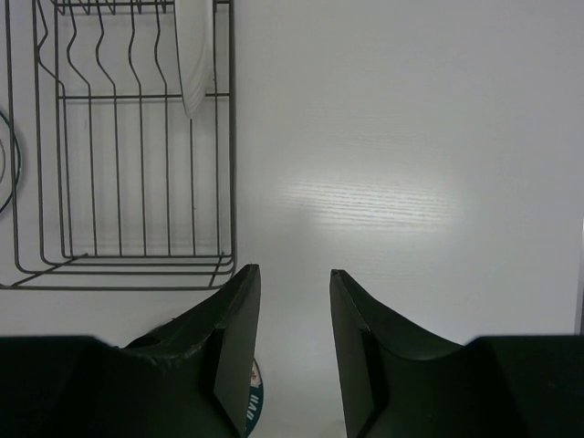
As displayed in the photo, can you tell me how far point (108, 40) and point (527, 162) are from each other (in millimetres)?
546

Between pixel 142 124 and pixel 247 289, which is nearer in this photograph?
pixel 247 289

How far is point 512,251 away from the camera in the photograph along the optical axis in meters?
0.45

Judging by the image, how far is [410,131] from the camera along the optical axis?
44.3 cm

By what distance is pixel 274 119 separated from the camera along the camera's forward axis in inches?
17.47

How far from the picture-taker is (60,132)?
44.9 centimetres

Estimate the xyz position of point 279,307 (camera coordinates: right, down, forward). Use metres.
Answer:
(-0.024, 0.105, 0.451)

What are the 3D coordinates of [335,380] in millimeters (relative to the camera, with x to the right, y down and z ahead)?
(46, 198, 453)

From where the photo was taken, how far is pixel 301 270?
1.473 ft

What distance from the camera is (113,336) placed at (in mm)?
455

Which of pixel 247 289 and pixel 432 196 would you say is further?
pixel 432 196

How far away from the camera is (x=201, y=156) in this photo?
44.6 centimetres

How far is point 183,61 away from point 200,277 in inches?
10.18

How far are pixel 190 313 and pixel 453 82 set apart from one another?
1.497 feet

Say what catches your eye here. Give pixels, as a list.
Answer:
- teal-lettered plate (254, 398)

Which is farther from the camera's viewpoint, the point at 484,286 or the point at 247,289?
the point at 484,286

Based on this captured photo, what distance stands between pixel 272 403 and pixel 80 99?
455 mm

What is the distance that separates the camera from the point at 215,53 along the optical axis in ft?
1.44
